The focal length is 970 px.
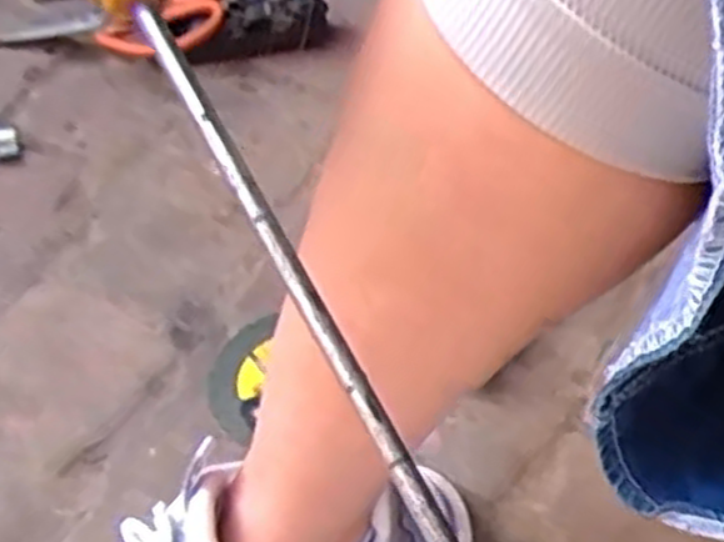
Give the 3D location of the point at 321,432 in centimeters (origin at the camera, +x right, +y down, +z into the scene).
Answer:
(-1.5, 6.4, 38.5)

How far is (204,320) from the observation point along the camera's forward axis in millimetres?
652

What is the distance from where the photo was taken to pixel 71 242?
69.4 cm

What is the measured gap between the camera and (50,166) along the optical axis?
0.783 metres

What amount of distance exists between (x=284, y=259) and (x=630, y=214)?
4.20 inches

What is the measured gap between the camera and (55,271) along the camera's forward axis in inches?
26.72

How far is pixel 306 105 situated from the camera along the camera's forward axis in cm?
76.8

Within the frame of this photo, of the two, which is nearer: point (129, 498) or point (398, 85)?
point (398, 85)

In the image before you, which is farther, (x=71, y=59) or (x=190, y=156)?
(x=71, y=59)

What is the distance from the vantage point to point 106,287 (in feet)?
2.198

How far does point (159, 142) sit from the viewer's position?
30.00 inches

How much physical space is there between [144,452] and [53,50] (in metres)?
0.391

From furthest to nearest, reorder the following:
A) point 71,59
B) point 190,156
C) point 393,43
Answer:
point 71,59 > point 190,156 > point 393,43

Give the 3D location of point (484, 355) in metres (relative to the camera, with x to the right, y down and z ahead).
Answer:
(0.044, 0.030, 0.344)

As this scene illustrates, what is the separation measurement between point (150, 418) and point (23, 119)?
0.299 metres

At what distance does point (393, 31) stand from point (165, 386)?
38.9 centimetres

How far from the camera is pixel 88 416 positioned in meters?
0.600

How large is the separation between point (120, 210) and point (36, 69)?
0.174 metres

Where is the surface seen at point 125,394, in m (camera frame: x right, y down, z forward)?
(-0.142, 0.075, 0.608)

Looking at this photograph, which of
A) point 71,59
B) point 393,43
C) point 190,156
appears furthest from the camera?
point 71,59

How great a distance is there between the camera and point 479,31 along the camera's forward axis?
0.236 metres

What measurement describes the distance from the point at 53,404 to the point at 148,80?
0.309 meters

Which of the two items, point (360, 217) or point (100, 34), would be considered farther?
point (100, 34)
